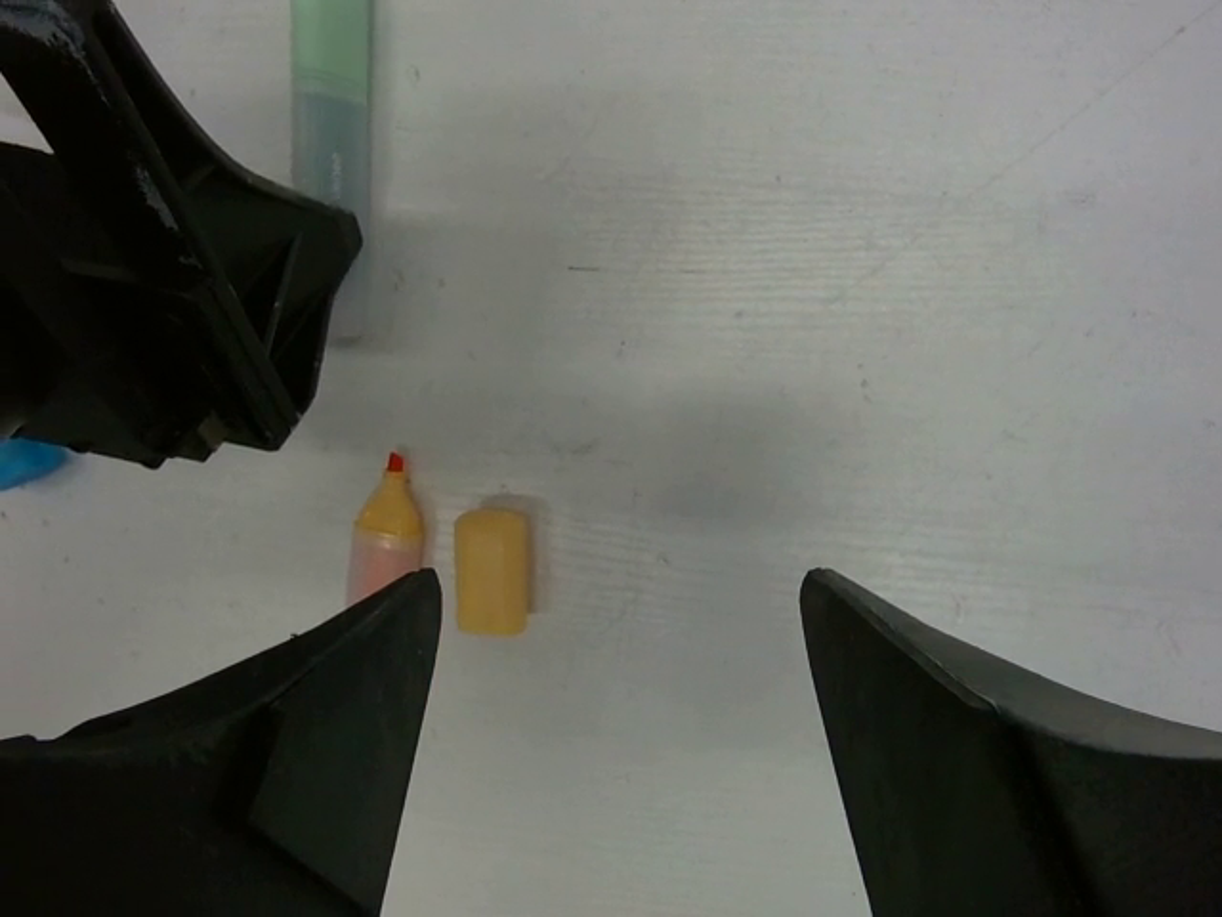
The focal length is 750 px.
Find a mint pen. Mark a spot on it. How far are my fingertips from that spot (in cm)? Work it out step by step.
Where the fingertips would meet: at (619, 560), depth ≈ 14.9 cm
Mint pen: at (337, 163), depth ≈ 23.7 cm
Ahead = object depth - fingertip depth = 23.7 - 14.9 = 8.8 cm
Right of the fingertips ≈ -9.1 cm
Down from the fingertips ≈ -11.6 cm
Distance = sqrt(ahead^2 + right^2 + down^2) = sqrt(8.8^2 + (-9.1)^2 + (-11.6)^2) = 17.2 cm
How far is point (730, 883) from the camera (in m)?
0.266
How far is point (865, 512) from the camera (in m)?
0.240
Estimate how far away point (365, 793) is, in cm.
10.7
